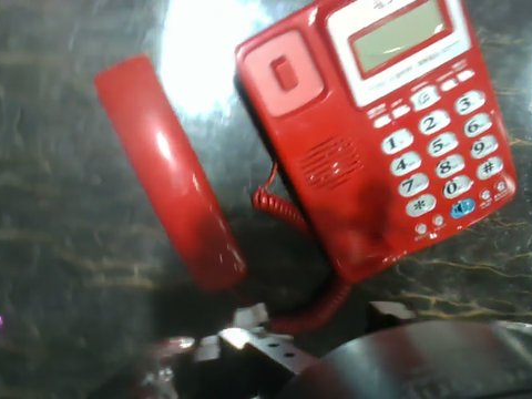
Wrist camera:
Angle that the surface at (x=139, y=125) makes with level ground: 8°
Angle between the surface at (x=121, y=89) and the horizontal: 11°
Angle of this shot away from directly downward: 10°
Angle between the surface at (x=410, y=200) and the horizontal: 11°
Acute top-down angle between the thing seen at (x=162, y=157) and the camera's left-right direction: 66°
